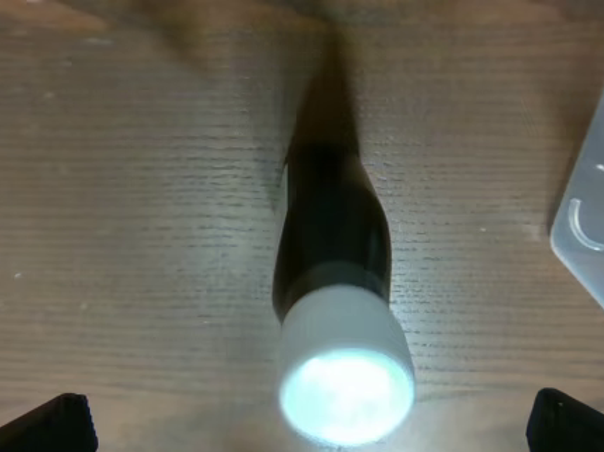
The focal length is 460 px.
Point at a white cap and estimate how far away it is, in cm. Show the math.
Pixel: (347, 378)
Opposite edges: (346, 285), (346, 445)
Apparent span = 445 - 285 = 160 px
Physical span ≈ 3.5 cm
Depth = focal length · physical span / apparent span = 460 · 3.5 / 160 = 10.1 cm
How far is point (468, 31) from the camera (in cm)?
16.3
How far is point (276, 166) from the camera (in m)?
0.186
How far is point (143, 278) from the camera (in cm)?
21.0
